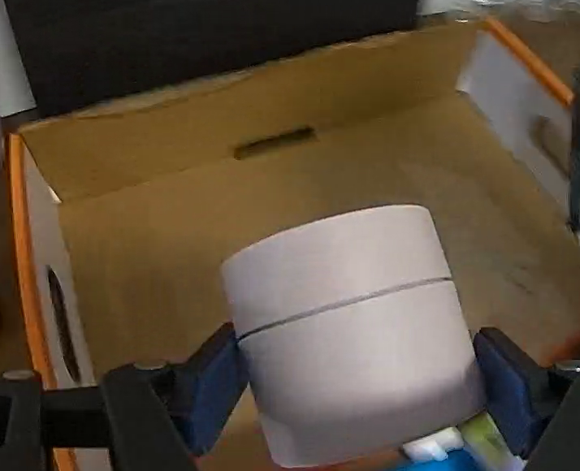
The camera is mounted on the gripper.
Looking through the camera, the spot at (476, 248) is about 0.359 metres away.
From the viewpoint of this photo, the spot at (166, 106) is 0.350 metres away.
Between the spot at (447, 312) and the spot at (153, 413), the one that lies farther from the camera is the spot at (447, 312).
When the spot at (162, 436) and the spot at (409, 62) are compared by distance to the camera, the closer is the spot at (162, 436).
As far as I can tell, the spot at (122, 404) is 0.090 metres from the camera.
